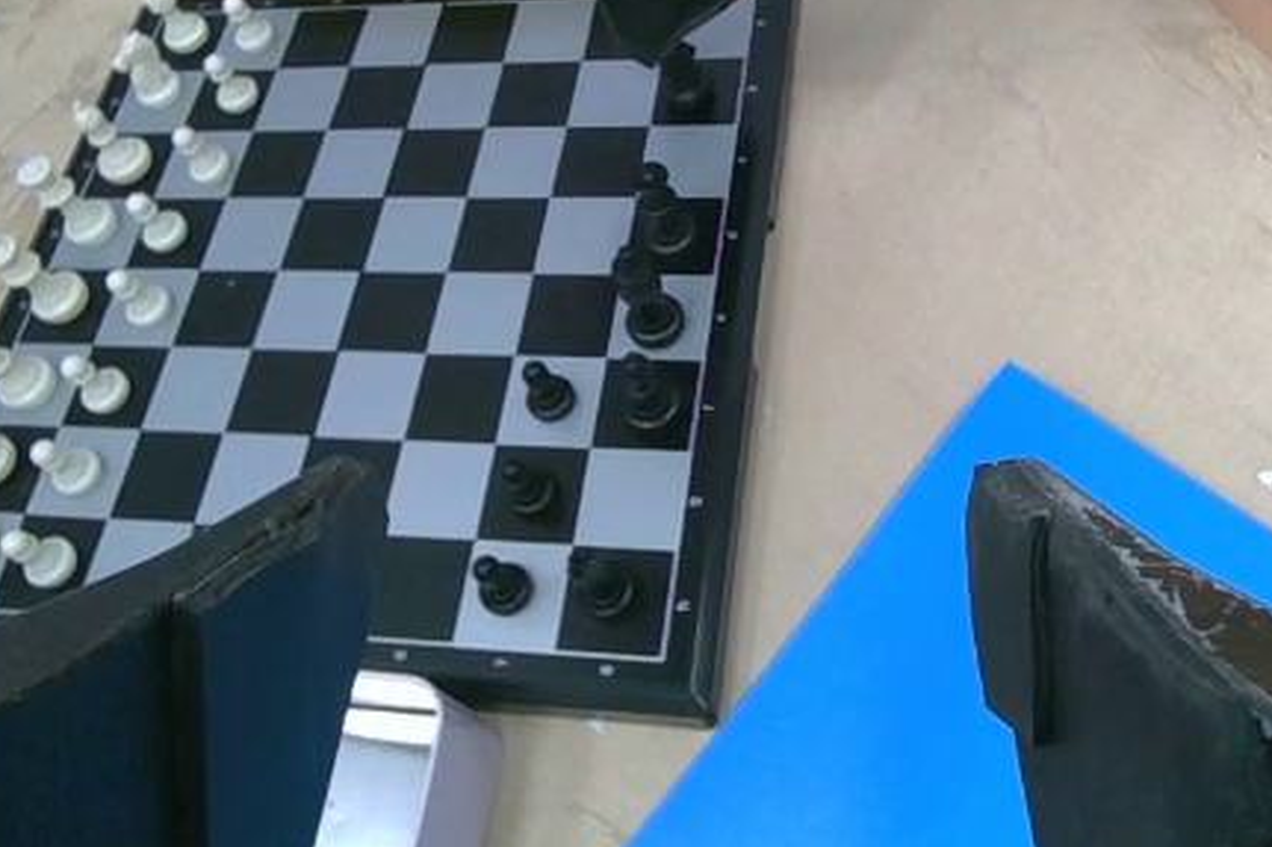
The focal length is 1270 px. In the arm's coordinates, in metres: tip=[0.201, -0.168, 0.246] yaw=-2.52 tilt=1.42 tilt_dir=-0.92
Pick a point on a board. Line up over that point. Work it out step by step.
Board: pixel (385, 270)
Going straight down, the gripper lands at: (870, 832)
Gap right in the image ≈ -0.160 m
Gap up in the image ≈ 0.186 m
Image right, in the arm's axes = (cos(yaw), sin(yaw)) = (cos(-2.52), sin(-2.52)) = (-0.813, -0.582)
Image up, in the arm's axes = (-sin(yaw), cos(yaw)) = (0.582, -0.813)
Move = gap right · image right + gap up · image up = -0.160 · (-0.813, -0.582) + 0.186 · (0.582, -0.813) = (0.238, -0.058) m
Goal = tip + move = (0.201, -0.168) + (0.238, -0.058) = (0.439, -0.226) m
Distance to move = √(0.238² + (-0.058)²) = 0.245 m
Lined up before the move (within 0.02 m)? 0.245 ≥ 0.02, so no
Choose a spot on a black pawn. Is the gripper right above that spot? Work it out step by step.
Black pawn: pixel (500, 574)
Going straight down, the gripper lands at: (870, 832)
Gap right in the image ≈ -0.102 m
Gap up in the image ≈ 0.068 m
Image right, in the arm's axes = (cos(yaw), sin(yaw)) = (cos(-2.52), sin(-2.52)) = (-0.813, -0.582)
Image up, in the arm's axes = (-sin(yaw), cos(yaw)) = (0.582, -0.813)
Move = gap right · image right + gap up · image up = -0.102 · (-0.813, -0.582) + 0.068 · (0.582, -0.813) = (0.123, 0.004) m
Goal = tip + move = (0.201, -0.168) + (0.123, 0.004) = (0.324, -0.164) m
Distance to move = √(0.123² + 0.004²) = 0.123 m
Lined up (within 0.02 m)? 0.123 ≥ 0.02, so no
